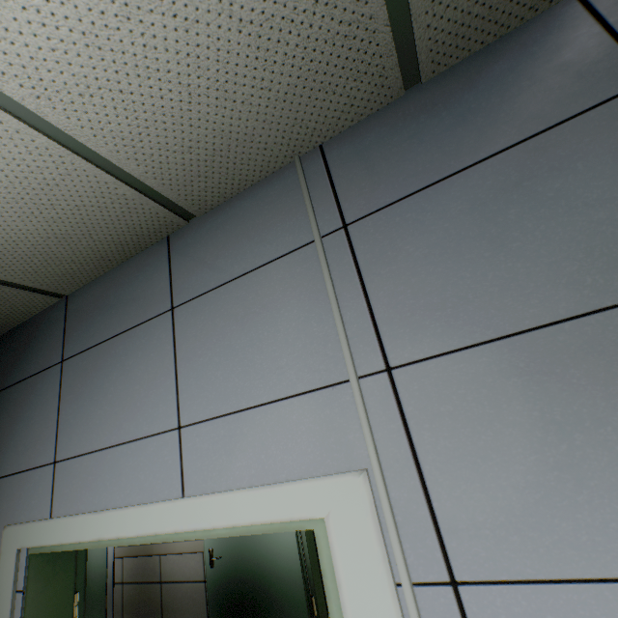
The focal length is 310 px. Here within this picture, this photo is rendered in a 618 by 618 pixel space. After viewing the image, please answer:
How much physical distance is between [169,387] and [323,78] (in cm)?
121

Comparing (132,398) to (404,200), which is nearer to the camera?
(404,200)

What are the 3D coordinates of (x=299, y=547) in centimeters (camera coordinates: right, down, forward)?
(-12, 302, 393)

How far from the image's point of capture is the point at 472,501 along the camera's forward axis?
710 mm

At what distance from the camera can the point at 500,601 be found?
2.13 feet

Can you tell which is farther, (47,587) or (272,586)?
(272,586)

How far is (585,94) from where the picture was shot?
0.80 metres

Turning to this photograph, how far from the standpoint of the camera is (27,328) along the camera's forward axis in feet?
6.17

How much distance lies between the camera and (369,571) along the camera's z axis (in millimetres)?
759

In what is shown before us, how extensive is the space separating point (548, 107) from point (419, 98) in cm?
37

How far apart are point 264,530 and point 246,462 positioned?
20 centimetres

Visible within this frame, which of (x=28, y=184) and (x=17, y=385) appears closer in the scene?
(x=28, y=184)

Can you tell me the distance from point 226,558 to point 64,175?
4936mm

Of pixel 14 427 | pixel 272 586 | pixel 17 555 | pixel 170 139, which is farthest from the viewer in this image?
pixel 272 586

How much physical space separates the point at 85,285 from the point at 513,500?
6.67ft

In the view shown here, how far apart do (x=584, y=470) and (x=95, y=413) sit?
1723mm

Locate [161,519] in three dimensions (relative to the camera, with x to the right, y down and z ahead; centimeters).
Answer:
(-51, 73, 108)

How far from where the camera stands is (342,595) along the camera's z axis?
30.5 inches

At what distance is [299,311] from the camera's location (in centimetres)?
104

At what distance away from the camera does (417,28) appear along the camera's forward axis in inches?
34.3

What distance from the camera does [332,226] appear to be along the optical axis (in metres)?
1.06

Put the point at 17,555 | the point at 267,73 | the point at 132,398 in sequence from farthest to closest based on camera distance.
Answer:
1. the point at 17,555
2. the point at 132,398
3. the point at 267,73

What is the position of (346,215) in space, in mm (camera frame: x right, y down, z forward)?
(125, -314, 1042)
